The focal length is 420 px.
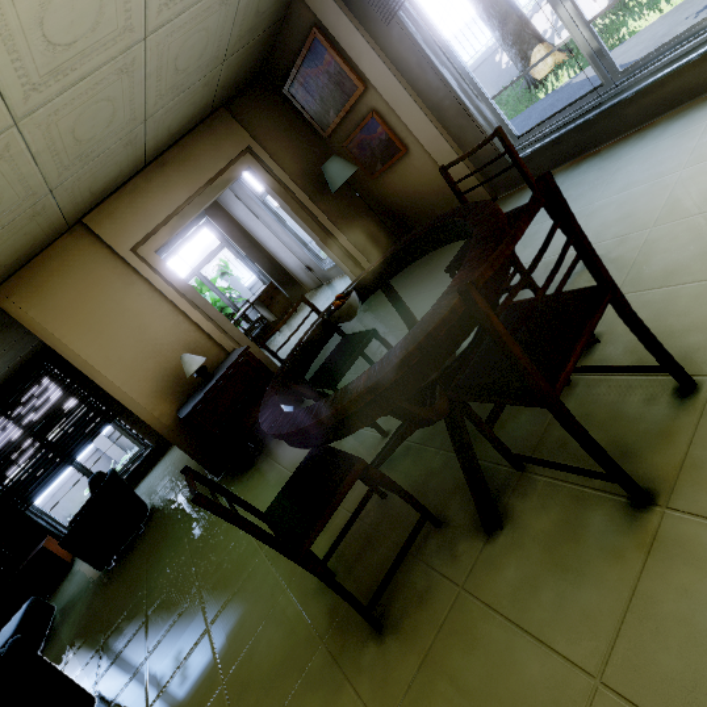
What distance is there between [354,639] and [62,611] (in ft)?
17.8

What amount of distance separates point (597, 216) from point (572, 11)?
1475 millimetres

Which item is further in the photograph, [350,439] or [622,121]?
[622,121]

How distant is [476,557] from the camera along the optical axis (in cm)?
163

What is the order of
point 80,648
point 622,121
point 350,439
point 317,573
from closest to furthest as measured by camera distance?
point 317,573 < point 350,439 < point 622,121 < point 80,648

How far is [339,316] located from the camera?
1.93m

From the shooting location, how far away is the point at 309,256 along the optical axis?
26.0 ft

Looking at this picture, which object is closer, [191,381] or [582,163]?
[582,163]

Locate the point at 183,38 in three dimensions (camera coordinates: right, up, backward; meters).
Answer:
(-1.27, 2.34, -2.91)

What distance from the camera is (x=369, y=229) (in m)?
5.46

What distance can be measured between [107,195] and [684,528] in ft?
15.9

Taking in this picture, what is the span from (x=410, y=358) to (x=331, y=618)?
1333 millimetres

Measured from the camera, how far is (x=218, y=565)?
10.1 feet

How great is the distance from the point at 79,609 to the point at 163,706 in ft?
10.9

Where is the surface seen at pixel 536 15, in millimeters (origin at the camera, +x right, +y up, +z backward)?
(3967, 7395, -9026)

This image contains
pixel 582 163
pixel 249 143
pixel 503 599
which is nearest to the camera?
pixel 503 599

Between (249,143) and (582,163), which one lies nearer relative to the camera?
(582,163)

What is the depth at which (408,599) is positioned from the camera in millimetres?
1716

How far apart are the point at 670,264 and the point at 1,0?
3125 millimetres

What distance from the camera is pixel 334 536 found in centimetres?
233

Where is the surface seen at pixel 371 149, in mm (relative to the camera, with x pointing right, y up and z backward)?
(193, 2392, -4793)

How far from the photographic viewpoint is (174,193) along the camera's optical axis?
432cm

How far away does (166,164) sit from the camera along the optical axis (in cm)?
429
